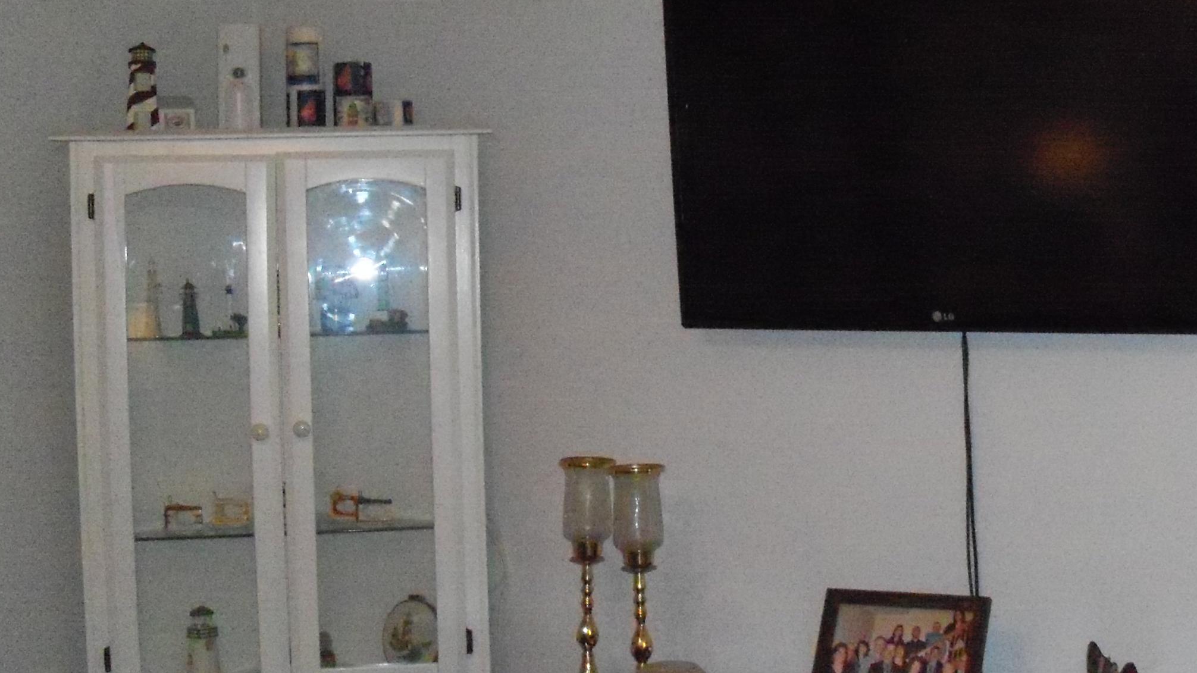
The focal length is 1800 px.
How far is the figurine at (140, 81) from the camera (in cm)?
334.5
